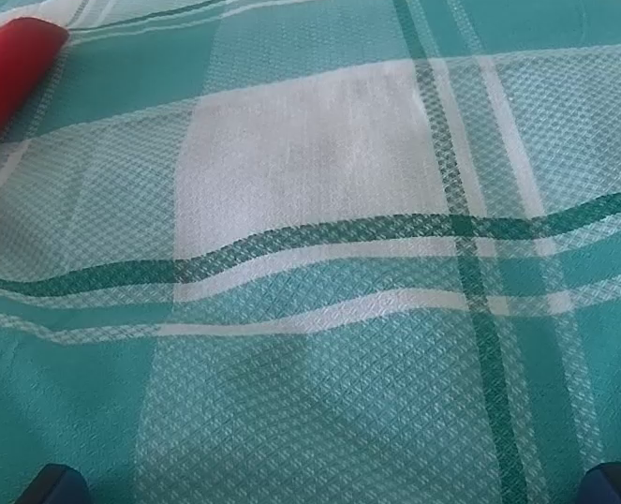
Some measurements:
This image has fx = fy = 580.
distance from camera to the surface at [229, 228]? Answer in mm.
146 mm

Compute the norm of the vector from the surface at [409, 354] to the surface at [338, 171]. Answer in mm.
61 mm

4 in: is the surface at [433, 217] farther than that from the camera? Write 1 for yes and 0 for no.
1

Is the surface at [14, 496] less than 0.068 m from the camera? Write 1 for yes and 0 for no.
0

